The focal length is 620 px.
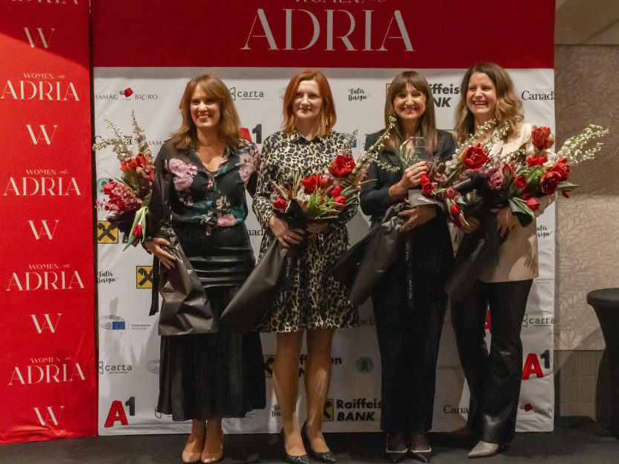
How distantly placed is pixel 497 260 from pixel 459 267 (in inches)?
7.7

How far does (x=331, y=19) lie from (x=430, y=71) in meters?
0.62

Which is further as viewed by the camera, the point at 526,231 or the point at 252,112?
the point at 252,112

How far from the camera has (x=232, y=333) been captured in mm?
2937

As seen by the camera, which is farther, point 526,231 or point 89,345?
point 89,345

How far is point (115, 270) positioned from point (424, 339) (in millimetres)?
1731

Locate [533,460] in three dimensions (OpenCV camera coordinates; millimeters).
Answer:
(1093, 1115, 3017)

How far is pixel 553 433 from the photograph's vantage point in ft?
11.3

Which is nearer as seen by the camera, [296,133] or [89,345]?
[296,133]

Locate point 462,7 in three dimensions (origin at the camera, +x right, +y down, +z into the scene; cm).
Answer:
(84, -124, 340)

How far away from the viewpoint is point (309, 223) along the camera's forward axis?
280 cm

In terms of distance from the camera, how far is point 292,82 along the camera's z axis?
9.63 ft

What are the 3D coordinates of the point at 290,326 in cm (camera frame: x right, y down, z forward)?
(-9, 43, 285)

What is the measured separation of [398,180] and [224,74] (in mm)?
1204

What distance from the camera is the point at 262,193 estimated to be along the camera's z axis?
292 cm

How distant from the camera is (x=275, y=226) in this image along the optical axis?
2.82 m

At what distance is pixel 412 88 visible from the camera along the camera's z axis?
2.89 meters

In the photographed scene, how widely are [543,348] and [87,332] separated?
2531 mm

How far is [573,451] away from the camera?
314 cm

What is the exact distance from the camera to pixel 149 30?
3433 millimetres

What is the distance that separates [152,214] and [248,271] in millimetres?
520
